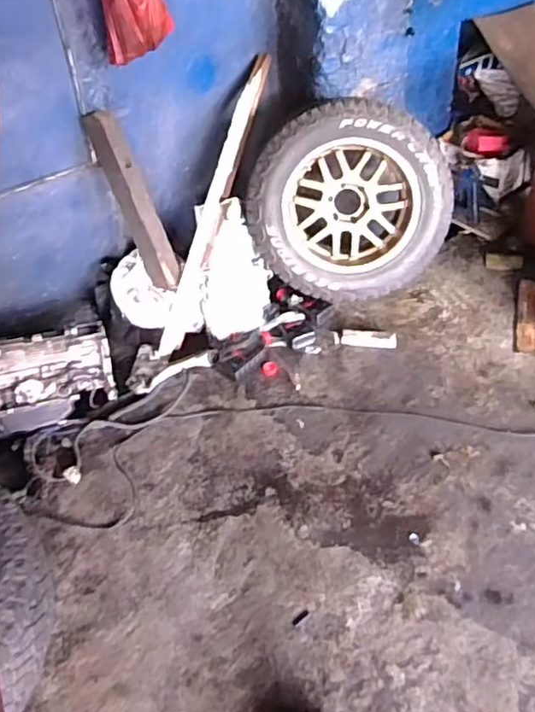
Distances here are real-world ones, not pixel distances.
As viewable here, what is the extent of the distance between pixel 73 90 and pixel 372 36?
3.567ft

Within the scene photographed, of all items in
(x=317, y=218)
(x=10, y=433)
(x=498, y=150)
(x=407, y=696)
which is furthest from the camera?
(x=498, y=150)

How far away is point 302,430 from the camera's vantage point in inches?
75.68

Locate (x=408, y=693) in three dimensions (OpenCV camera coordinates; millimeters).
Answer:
(299, 702, 1417)

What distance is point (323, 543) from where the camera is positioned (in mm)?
1670

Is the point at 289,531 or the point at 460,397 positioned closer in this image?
the point at 289,531

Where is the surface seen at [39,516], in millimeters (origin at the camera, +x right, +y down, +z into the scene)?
(-645, 443, 1795)

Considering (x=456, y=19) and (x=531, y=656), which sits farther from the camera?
(x=456, y=19)

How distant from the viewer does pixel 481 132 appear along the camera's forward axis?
261.5cm

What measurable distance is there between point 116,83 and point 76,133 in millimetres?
222

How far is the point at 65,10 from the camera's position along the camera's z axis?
1.72m

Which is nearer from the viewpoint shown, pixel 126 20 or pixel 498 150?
pixel 126 20

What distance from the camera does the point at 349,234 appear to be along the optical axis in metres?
2.18

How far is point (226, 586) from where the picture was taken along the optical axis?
1.62 metres

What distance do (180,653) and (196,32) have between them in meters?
1.91

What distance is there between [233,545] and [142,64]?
5.161ft

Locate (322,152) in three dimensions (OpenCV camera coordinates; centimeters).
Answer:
(19.7, -72.6, 206.2)

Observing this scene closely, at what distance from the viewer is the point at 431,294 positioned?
230.4cm

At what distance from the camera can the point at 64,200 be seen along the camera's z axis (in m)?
2.08

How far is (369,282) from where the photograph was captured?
86.64 inches

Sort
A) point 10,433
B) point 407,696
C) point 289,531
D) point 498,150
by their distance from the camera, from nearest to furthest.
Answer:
point 407,696 < point 289,531 < point 10,433 < point 498,150

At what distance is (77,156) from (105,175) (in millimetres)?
116

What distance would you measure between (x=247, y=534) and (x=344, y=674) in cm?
40.2
